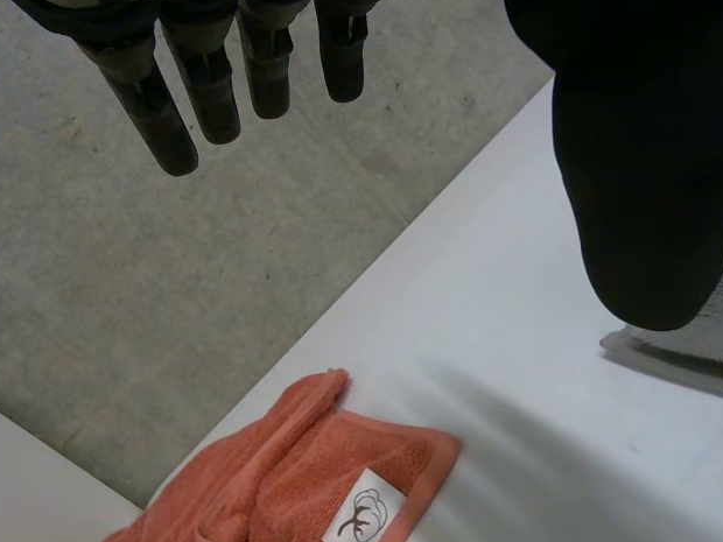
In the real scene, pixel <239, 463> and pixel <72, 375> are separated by 352 millimeters, point to point.
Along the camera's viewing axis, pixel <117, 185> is 595 millimeters out.
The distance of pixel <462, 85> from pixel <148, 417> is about 688 millimeters.
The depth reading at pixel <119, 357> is 616 millimeters.
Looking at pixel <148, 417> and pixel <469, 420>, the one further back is pixel <148, 417>.
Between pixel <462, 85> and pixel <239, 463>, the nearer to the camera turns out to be pixel <239, 463>.
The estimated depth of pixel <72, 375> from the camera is 601 millimeters.
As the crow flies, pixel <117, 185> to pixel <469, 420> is 535 millimeters.
